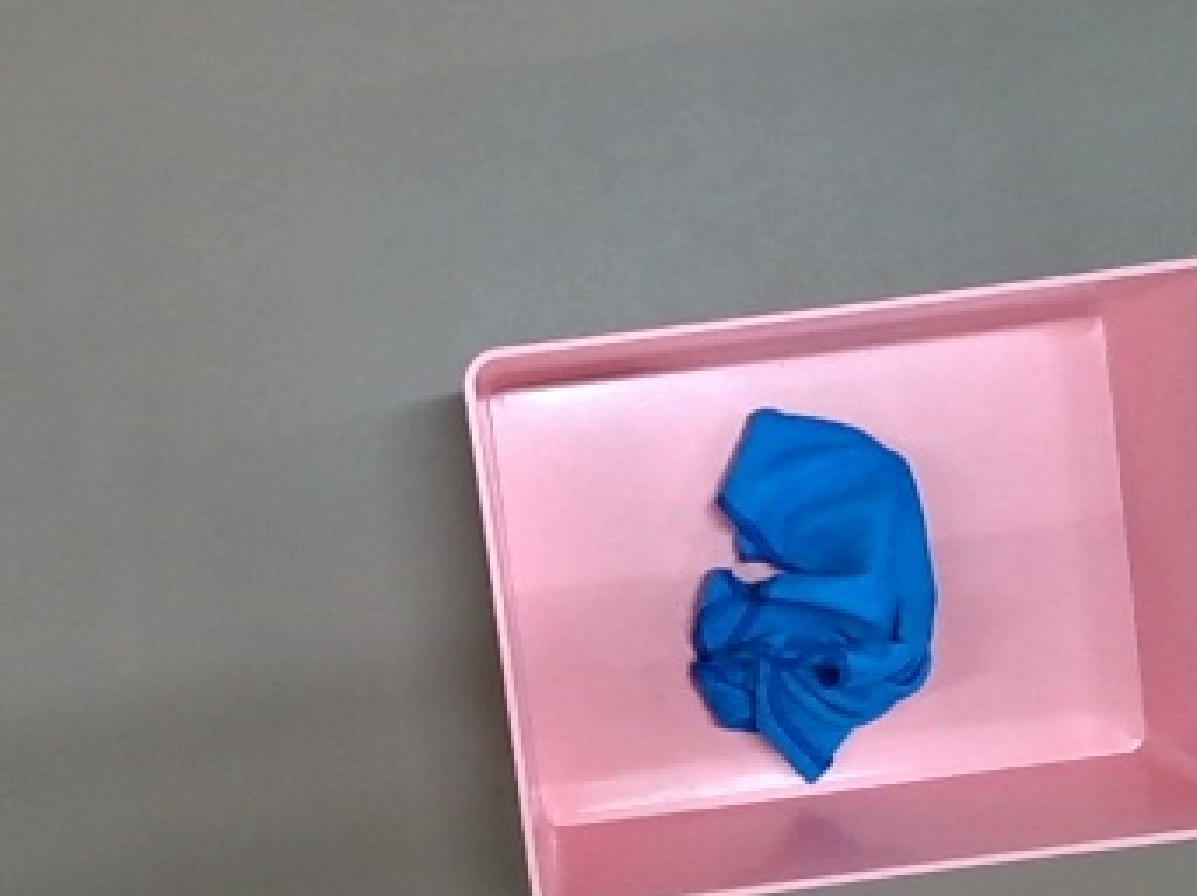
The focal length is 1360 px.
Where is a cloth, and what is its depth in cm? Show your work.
Position in the image: (817, 645)
Edges: (787, 759), (855, 430)
Size in the image = √((855 - 787)² + (759 - 430)²) = 336 px
Physical size ≈ 16.0 cm
Distance from the camera = focal length × physical size / size in the image = 1360 × 16.0 / 336 = 64.8 cm
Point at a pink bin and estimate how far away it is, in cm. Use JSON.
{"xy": [1097, 708], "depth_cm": 66.4}
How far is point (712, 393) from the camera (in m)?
0.656
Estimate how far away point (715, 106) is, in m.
0.647
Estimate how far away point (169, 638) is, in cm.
66.6
